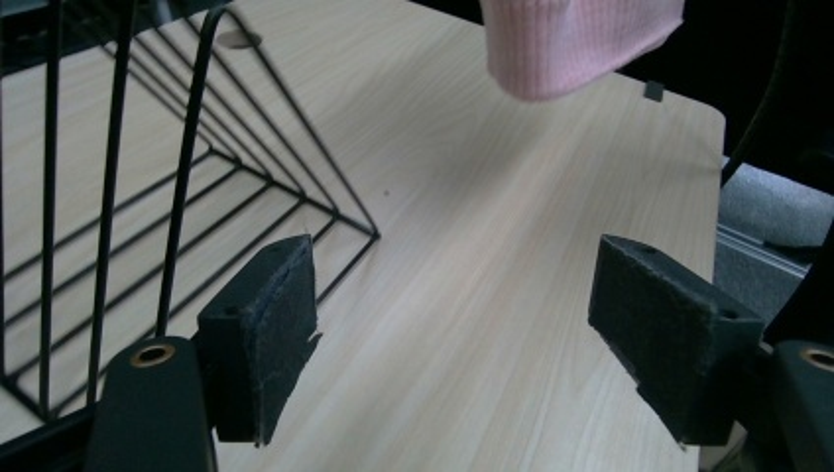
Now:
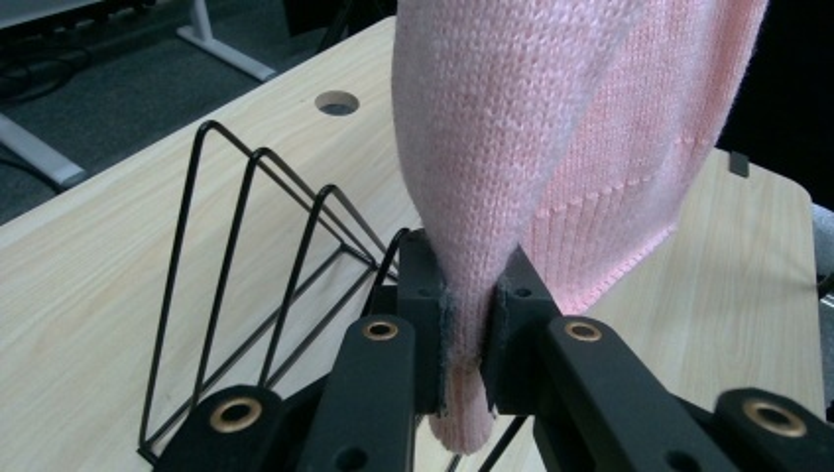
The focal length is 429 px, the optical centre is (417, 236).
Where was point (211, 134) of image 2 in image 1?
[99, 61]
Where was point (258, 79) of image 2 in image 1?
hidden
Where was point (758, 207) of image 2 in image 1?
[669, 123]
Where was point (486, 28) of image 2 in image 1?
out of view
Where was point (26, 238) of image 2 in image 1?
out of view
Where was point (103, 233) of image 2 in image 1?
out of view
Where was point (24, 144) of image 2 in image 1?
out of view
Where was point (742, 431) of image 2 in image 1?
on the gripper
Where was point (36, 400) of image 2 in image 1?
out of view
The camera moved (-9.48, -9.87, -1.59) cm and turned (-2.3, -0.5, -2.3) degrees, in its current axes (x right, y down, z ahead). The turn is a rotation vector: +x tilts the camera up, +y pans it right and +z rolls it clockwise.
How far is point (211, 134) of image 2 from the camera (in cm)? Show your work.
Match in image 1: (99, 61)
Lens distortion: small
With the camera's turn undone = (99, 61) rotated by (2.3, 0.5, 2.3) degrees = (107, 29)
Shift in y = 29 - 134 = -105 px
Pixels from centre = 29 - 236 = -207 px
Depth = (focal length * move down - pixels from centre * move ahead) / shift = (429 * (-9.87) - (-207) * (-1.59)) / (-105) = (-4234.23 - 329.13) / (-105) = -4563.36 / (-105) = 43.5 cm
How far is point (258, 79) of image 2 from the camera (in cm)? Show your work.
Match in image 1: hidden, so can't triangulate
Depth: about 169.2 cm
